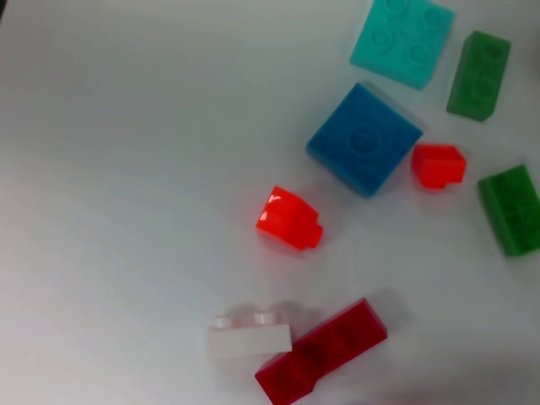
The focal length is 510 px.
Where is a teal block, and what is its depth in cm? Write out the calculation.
Location: (402, 40)
Endpoints: (366, 22), (441, 52)
Size in the image = √((441 - 366)² + (52 - 22)²) = 81 px
Real size ≈ 3.2 cm
Distance from the camera = focal length × real size / size in the image = 510 × 3.2 / 81 = 20.1 cm
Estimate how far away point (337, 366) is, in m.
0.187
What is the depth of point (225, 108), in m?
0.205
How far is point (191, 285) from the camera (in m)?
0.196
